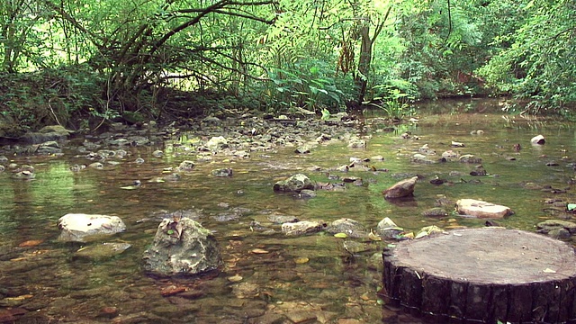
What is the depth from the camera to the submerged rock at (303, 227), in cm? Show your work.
Opposite edges: (281, 229), (326, 225)
Real size across the view: about 27.6 cm
Size in pixels = sqrt((326 - 281)^2 + (229 - 225)^2) = 45 px
Focal length: about 520 px
Distance from the camera = focal length * real size / size in pixels = 520 * 27.6 / 45 = 318.9 cm
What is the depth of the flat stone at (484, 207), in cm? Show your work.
Opposite edges: (455, 205), (513, 214)
Real size across the view: about 38.4 cm
Size in pixels = sqrt((513 - 455)^2 + (214 - 205)^2) = 59 px
Distance from the camera = focal length * real size / size in pixels = 520 * 38.4 / 59 = 338.4 cm
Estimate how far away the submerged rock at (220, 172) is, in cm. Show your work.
Opposite edges: (211, 173), (233, 171)
Real size across the view: about 21.3 cm
Size in pixels = sqrt((233 - 211)^2 + (173 - 171)^2) = 22 px
Distance from the camera = focal length * real size / size in pixels = 520 * 21.3 / 22 = 503.5 cm
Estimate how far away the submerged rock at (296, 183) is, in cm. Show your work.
Opposite edges: (272, 188), (313, 181)
Real size across the view: about 33.4 cm
Size in pixels = sqrt((313 - 272)^2 + (188 - 181)^2) = 42 px
Distance from the camera = focal length * real size / size in pixels = 520 * 33.4 / 42 = 413.5 cm
